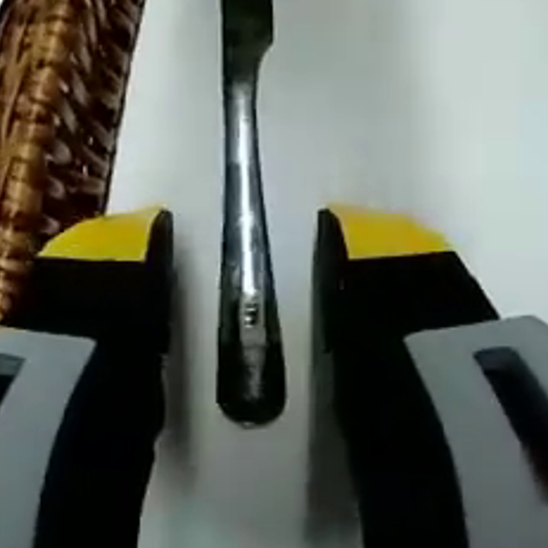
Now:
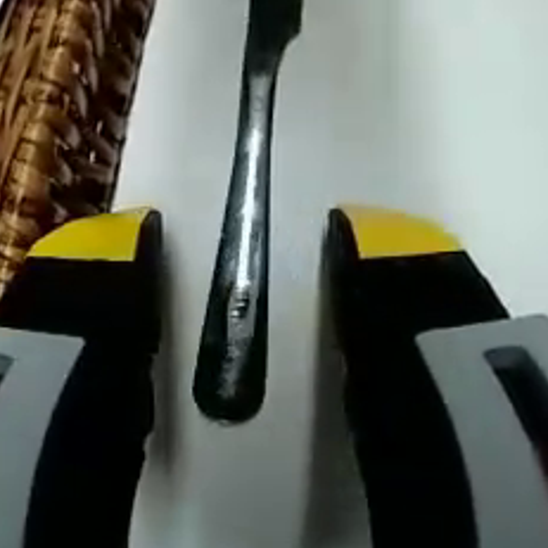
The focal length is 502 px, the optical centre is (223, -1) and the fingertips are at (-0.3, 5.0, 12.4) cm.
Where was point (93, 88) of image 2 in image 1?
[82, 104]
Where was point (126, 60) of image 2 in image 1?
[114, 75]
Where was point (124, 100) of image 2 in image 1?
[113, 114]
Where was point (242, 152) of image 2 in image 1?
[232, 162]
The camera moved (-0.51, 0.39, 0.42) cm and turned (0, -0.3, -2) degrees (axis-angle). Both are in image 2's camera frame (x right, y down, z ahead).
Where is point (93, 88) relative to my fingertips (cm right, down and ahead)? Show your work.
Match in image 1: (82, 104)
Lens distortion: too large to triangulate
Depth: about 13.0 cm
Right of the camera: about -3.5 cm
Down from the camera: about 2.4 cm
From the fingertips = (right, down, depth) - fingertips = (-3.5, 2.4, 13.0) - (-0.3, 5.0, 12.4) = (-3.2, -2.6, 0.6) cm
Between the fingers? no
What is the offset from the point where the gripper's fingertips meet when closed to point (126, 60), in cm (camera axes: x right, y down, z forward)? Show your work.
Match in image 1: (114, 75)
Lens distortion: too large to triangulate
Depth: about 15.5 cm
Right of the camera = (x - centre x) * depth / focal length = (126 - 223) * 15.5 / 502 = -3.0 cm
Down from the camera = (y - centre y) * depth / focal length = (60 - (-1)) * 15.5 / 502 = 1.9 cm
From the fingertips = (right, down, depth) - fingertips = (-3.0, 1.9, 15.5) - (-0.3, 5.0, 12.4) = (-2.7, -3.1, 3.1) cm
Between the fingers? no
